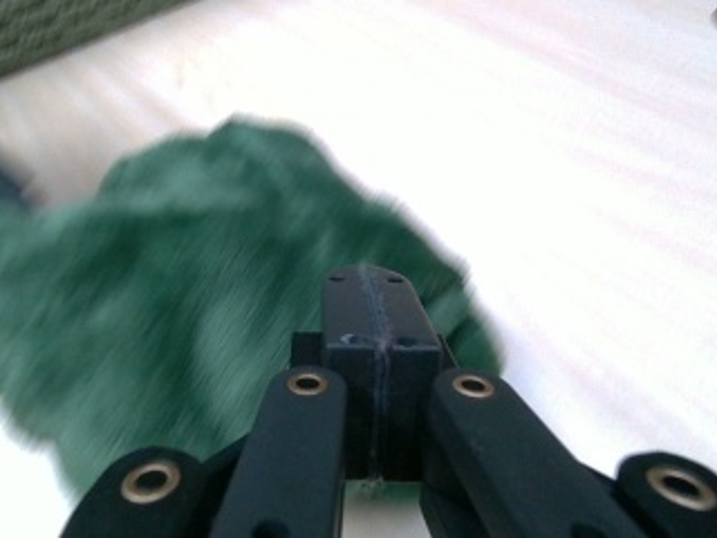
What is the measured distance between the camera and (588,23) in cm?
30.9

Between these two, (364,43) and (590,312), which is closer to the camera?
(590,312)

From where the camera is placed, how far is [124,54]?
31.3cm

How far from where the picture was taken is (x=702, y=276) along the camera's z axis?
7.98 inches

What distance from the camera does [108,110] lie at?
0.277 m

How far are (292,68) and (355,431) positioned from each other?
264 millimetres

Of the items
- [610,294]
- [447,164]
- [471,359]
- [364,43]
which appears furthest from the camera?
[364,43]

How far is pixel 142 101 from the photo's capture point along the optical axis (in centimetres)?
28.1

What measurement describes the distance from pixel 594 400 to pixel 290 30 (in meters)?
0.279

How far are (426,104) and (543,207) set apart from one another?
8.8cm

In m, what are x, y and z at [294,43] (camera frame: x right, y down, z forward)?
(-0.041, -0.145, 0.309)

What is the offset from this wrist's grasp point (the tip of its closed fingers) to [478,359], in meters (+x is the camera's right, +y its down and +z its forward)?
(0.034, 0.018, 0.021)

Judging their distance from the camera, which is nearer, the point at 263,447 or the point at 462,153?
the point at 263,447

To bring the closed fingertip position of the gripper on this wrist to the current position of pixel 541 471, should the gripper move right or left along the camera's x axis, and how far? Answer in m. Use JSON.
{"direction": "right", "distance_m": 0.021}

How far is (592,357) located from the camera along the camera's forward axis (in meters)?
0.184

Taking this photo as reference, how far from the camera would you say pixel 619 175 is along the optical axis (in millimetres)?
235

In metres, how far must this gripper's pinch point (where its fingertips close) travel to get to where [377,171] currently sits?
0.139

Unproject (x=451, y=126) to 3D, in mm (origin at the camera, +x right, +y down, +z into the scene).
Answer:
(48, -74, 258)

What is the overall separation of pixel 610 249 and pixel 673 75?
0.134 meters

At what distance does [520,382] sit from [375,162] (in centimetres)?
12.4

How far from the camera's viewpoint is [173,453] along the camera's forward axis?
5.7 cm

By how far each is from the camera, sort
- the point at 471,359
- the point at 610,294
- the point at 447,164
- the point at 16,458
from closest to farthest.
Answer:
1. the point at 471,359
2. the point at 16,458
3. the point at 610,294
4. the point at 447,164

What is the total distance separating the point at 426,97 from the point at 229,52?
13.3 centimetres

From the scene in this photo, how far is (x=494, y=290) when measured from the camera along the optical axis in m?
0.201

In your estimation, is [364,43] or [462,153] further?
[364,43]

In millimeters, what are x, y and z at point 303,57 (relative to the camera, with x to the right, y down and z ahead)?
(-34, -131, 299)

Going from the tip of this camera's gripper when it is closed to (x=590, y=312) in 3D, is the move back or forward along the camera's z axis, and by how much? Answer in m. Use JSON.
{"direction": "forward", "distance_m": 0.081}
